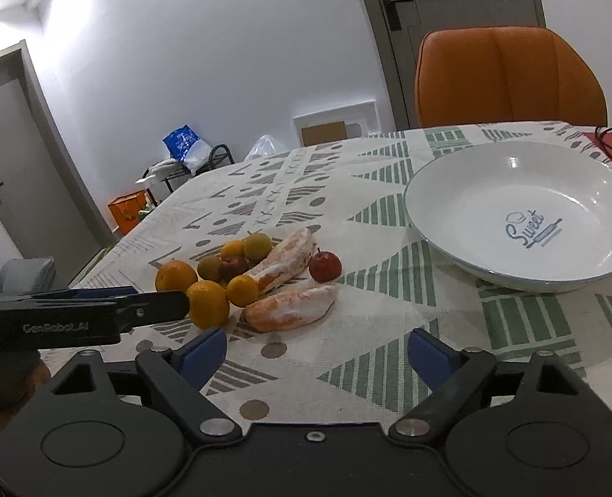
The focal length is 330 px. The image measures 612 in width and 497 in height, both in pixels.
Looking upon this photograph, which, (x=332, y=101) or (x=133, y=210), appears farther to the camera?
(x=133, y=210)

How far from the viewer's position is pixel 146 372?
74 millimetres

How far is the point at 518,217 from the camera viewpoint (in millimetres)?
238

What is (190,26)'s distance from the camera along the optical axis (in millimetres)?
1517

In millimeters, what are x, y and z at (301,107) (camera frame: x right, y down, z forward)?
(-25, -761, 1692)

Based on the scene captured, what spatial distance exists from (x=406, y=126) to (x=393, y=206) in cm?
148.7

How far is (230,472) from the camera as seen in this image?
0.146 feet

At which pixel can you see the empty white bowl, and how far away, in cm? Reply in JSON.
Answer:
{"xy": [583, 207], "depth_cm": 21.0}

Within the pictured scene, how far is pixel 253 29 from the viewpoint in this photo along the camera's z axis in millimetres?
1473

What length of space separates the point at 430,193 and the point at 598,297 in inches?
6.48

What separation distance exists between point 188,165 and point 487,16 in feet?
5.92

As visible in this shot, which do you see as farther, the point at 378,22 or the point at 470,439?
the point at 378,22

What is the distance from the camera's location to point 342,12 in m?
1.32

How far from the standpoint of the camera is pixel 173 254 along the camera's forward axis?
366 mm

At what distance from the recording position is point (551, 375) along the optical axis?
6.8 cm

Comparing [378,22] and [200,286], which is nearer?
[200,286]

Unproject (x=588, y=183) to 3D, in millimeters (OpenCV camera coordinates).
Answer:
(248, -59, 211)

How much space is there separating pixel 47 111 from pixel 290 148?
206.9 centimetres
